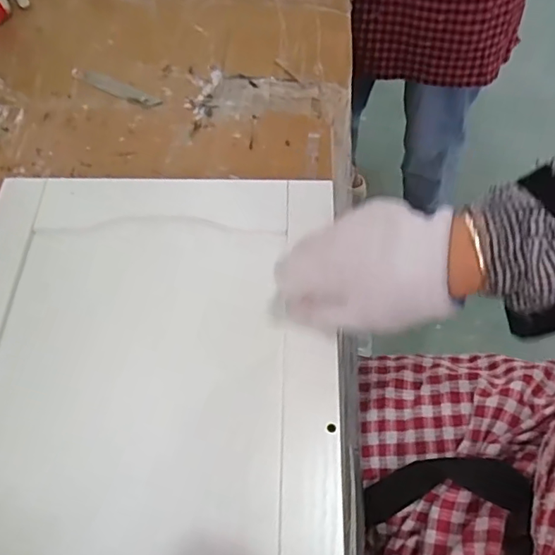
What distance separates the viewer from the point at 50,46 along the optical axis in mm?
598

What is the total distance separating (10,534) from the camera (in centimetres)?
34.0

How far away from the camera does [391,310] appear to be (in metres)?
0.35

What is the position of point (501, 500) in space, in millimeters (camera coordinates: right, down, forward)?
(167, 166, 385)

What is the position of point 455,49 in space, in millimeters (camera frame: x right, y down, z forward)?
(295, -377, 874)

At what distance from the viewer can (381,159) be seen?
1539mm

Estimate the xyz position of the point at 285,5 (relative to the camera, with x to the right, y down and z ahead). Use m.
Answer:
(0.010, -0.334, 0.652)

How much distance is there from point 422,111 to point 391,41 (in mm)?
169

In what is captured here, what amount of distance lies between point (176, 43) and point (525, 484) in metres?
0.55

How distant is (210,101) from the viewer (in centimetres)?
55.0

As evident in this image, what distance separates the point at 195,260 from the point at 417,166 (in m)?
0.85

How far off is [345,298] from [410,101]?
0.77 metres

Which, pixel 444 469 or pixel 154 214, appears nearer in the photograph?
pixel 444 469

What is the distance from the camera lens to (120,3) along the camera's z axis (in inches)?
25.62

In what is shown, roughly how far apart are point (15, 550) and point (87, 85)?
17.49 inches

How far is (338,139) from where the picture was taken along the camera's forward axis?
544 millimetres

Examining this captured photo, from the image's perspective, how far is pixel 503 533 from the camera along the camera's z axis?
0.37 metres

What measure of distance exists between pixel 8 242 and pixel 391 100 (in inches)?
47.66

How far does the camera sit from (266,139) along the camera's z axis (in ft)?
1.71

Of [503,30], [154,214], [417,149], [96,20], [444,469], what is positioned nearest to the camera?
[444,469]

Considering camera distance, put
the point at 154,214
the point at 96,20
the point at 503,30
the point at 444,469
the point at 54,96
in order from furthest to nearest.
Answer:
the point at 503,30 → the point at 96,20 → the point at 54,96 → the point at 154,214 → the point at 444,469

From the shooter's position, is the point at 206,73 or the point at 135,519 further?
the point at 206,73
